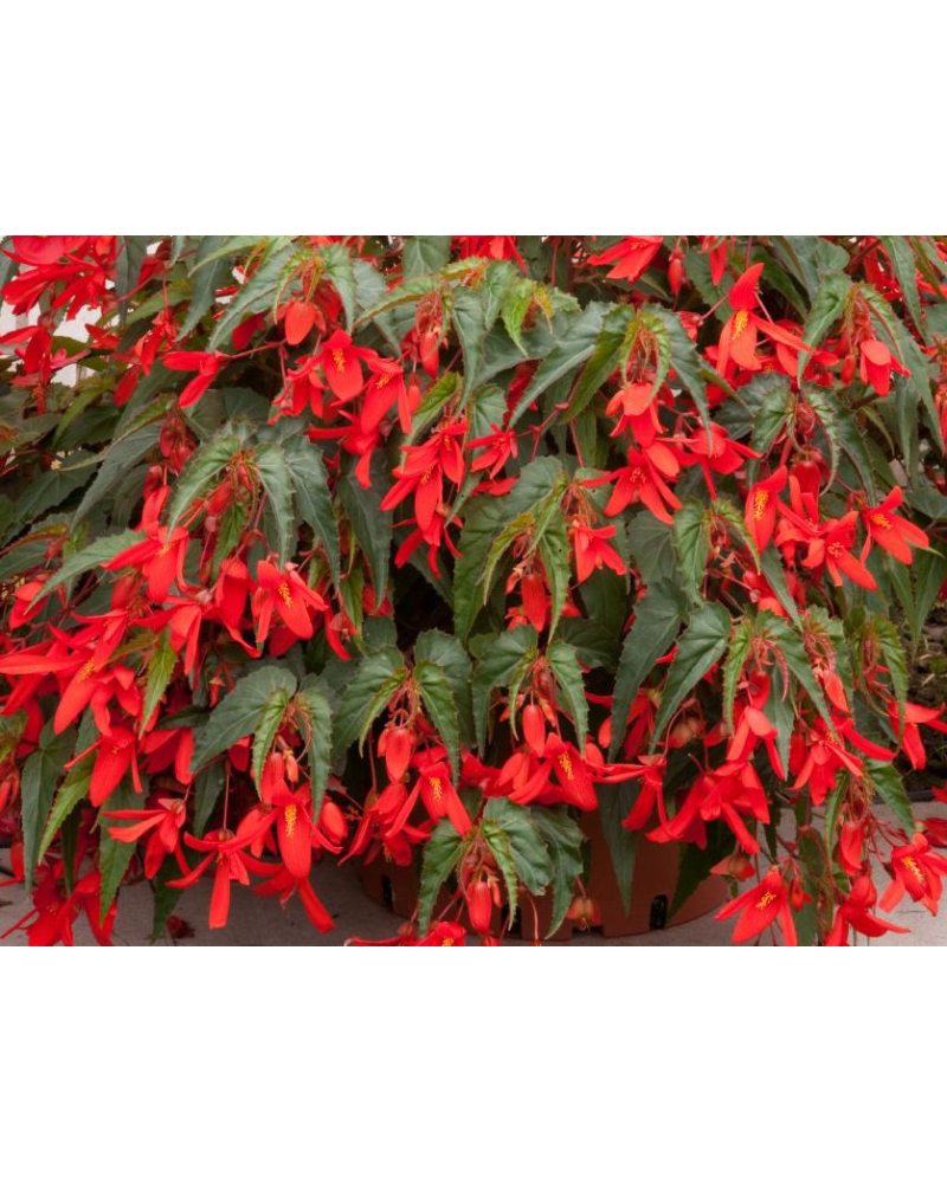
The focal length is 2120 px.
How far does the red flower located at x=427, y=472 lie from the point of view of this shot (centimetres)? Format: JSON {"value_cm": 131.2}
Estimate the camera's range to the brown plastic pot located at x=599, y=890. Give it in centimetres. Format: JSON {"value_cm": 167.2}
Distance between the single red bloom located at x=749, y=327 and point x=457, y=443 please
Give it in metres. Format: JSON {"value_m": 0.208}
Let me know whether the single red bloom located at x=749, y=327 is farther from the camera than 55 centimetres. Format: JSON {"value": true}
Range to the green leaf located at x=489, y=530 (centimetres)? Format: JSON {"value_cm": 133.9}
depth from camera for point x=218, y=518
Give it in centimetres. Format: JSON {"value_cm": 132.6}
